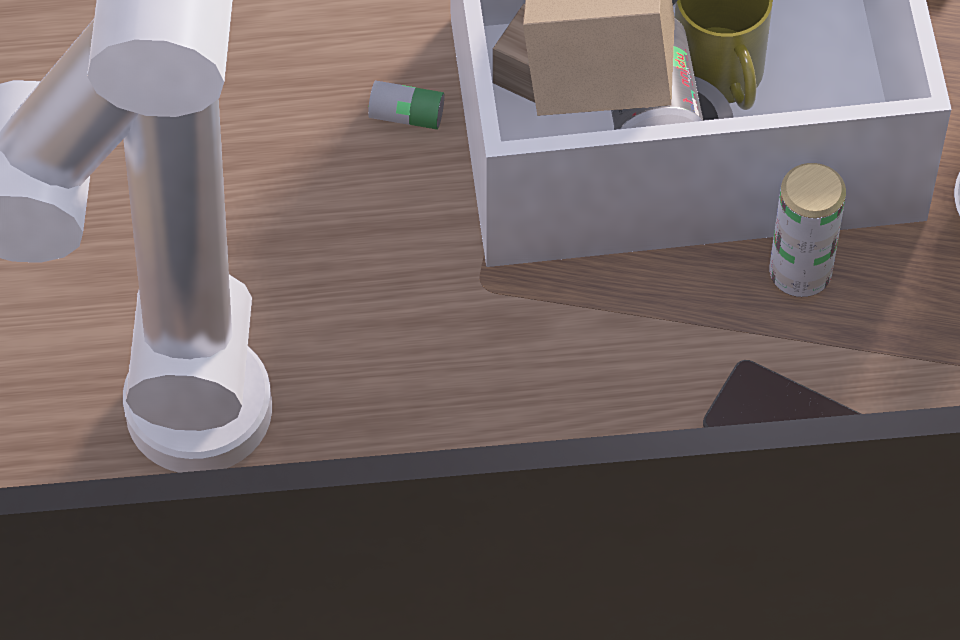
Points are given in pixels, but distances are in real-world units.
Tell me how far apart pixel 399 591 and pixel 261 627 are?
0.11m

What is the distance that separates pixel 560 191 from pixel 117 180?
40.2cm

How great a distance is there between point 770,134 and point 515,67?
278 millimetres

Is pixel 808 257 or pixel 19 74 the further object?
pixel 19 74

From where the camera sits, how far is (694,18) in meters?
2.87

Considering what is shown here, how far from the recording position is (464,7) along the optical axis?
2.70 metres

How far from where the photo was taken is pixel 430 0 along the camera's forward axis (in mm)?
2916

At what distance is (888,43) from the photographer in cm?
281.4

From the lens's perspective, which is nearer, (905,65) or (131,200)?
(131,200)

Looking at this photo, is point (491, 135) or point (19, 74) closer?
point (491, 135)

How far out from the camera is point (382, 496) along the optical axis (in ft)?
7.12

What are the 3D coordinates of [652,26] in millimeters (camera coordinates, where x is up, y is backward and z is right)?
(234, -2608, 138)

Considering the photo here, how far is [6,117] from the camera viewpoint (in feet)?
7.75

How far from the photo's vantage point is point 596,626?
93.65 inches

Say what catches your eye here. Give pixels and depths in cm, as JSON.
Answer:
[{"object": "mug", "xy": [727, 44], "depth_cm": 277.6}, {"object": "can", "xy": [807, 229], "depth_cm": 266.2}]

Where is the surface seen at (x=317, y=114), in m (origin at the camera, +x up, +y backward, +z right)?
(0.179, -2.855, -0.142)

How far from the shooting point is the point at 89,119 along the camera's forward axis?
7.450ft

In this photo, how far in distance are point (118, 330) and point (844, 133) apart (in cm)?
62.7
